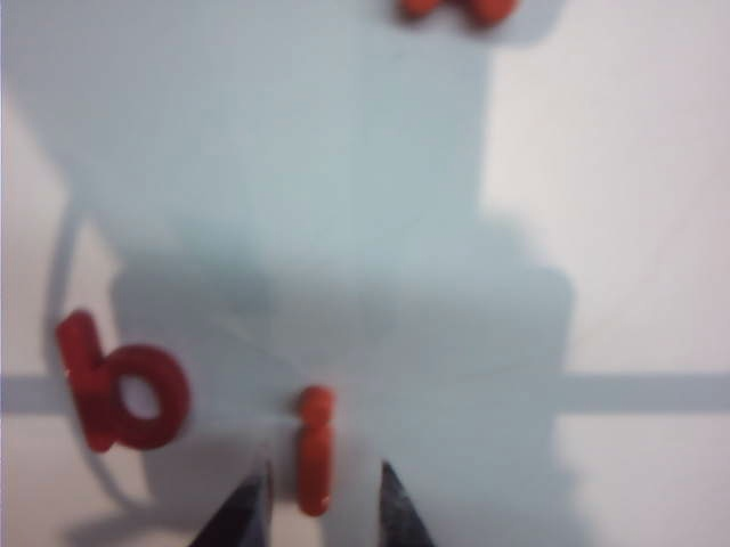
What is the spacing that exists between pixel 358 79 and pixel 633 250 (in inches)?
2.60

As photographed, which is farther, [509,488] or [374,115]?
[509,488]

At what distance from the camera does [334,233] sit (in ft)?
0.346

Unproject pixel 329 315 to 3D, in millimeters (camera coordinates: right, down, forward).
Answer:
(-9, 9, 112)

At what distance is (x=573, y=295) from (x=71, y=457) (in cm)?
12.1

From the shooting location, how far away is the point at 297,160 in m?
0.100

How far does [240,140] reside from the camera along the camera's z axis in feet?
0.323

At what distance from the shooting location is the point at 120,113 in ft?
0.315

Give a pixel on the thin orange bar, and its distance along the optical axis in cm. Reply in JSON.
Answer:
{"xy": [316, 450], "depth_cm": 12.0}

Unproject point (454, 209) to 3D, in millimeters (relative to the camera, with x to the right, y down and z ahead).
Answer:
(17, -13, 104)

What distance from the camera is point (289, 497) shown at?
0.423 feet

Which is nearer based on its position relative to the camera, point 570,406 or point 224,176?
point 224,176

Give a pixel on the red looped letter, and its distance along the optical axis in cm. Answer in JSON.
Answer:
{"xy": [120, 393], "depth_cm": 11.6}

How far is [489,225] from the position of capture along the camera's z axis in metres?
0.106

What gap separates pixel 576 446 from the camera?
126 millimetres

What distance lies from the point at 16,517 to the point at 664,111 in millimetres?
174

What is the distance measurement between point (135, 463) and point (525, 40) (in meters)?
0.125

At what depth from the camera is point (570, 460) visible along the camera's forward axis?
128mm
